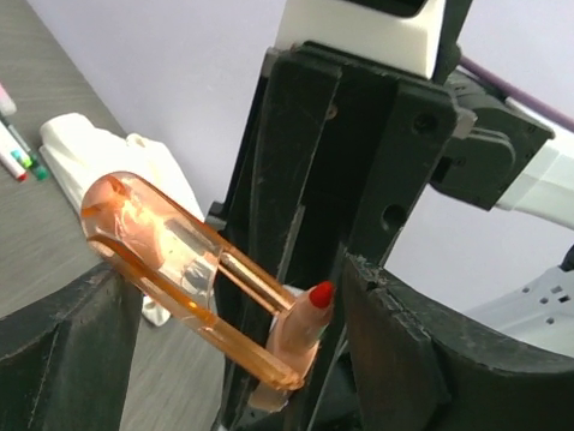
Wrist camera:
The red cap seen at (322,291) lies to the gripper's right.
